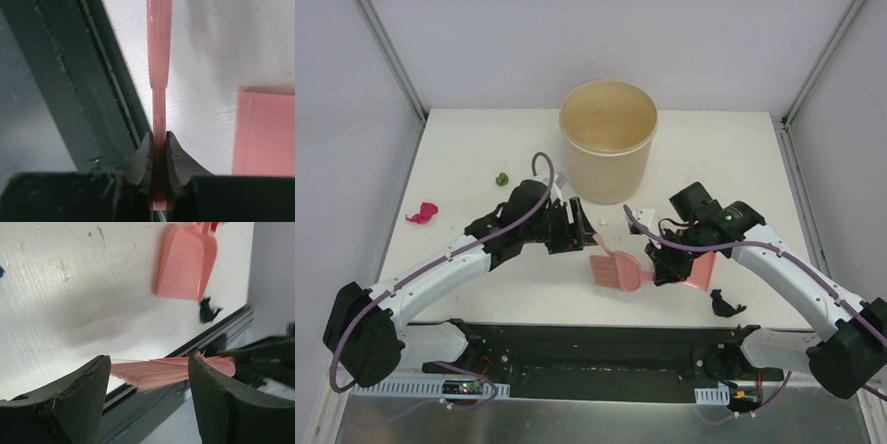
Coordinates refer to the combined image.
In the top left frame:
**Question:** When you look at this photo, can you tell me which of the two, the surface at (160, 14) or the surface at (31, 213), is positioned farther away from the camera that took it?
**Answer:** the surface at (160, 14)

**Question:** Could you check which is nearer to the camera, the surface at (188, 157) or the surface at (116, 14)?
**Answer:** the surface at (188, 157)

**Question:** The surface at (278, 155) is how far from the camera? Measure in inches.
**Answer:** 9.6 inches

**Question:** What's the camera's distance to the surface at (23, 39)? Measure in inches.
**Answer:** 12.8 inches

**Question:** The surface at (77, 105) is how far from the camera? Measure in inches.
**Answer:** 13.0 inches

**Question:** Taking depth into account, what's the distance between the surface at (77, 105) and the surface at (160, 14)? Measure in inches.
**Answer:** 10.6 inches

